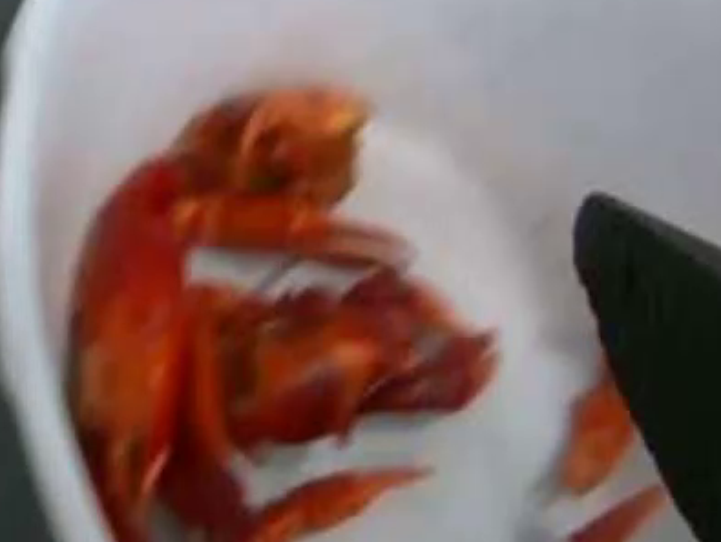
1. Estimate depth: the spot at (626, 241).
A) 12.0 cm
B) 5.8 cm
A
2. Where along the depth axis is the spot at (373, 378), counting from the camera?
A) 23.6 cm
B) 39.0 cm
A
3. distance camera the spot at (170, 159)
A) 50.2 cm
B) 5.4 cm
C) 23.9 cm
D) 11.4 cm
C
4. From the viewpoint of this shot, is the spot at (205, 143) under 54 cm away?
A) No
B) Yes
B
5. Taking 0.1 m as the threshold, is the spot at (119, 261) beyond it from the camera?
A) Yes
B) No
A
